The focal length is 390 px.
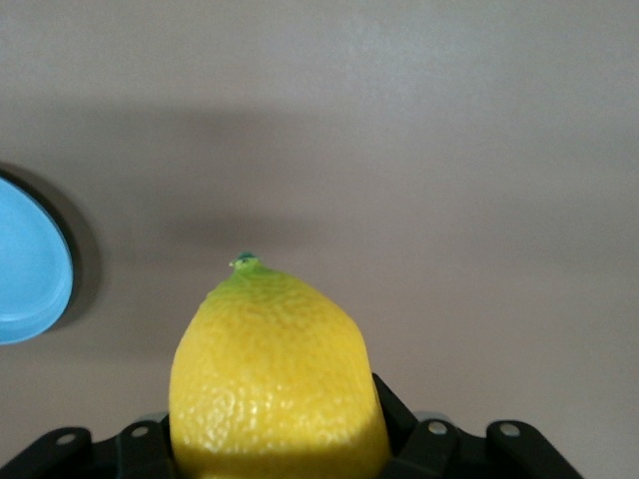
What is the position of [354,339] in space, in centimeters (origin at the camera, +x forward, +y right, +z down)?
(11.7, 1.0, 3.0)

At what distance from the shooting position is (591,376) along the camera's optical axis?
1.603 feet

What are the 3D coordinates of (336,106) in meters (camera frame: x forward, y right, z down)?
(0.362, 0.014, -0.127)

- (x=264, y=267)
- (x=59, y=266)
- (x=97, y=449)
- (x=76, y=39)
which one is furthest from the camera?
(x=59, y=266)

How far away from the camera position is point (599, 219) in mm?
411

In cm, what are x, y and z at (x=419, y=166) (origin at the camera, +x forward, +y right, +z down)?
(38.5, 9.8, -7.5)

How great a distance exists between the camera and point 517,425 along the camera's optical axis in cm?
10.5

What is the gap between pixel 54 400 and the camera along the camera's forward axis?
1.563ft

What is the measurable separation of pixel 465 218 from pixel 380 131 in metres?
0.129

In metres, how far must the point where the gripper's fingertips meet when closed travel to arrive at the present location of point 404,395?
0.372

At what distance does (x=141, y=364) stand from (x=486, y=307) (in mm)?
414

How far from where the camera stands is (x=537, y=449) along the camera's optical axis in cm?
9.6

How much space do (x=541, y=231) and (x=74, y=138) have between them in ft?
1.586

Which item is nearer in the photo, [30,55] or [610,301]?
[30,55]

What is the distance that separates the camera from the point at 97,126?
0.362 metres

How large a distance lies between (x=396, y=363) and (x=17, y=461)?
1.381 feet

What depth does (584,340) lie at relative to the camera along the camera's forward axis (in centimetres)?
46.8

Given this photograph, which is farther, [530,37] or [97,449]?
[530,37]

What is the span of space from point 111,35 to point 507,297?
0.480m

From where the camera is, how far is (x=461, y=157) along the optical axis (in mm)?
383

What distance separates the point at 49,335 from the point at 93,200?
182 millimetres

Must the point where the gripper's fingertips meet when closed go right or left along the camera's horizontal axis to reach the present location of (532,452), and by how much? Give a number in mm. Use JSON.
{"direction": "right", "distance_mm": 63}

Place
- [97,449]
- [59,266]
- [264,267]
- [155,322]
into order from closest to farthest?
[97,449]
[264,267]
[59,266]
[155,322]

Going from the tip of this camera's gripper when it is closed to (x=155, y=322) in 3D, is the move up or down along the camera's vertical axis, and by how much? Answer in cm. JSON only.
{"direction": "down", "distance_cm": 3.4}

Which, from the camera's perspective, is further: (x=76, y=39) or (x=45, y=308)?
(x=45, y=308)

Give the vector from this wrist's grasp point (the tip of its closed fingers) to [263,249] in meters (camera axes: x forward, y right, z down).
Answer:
(0.248, -0.052, -0.050)

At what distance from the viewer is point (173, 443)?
0.337 feet
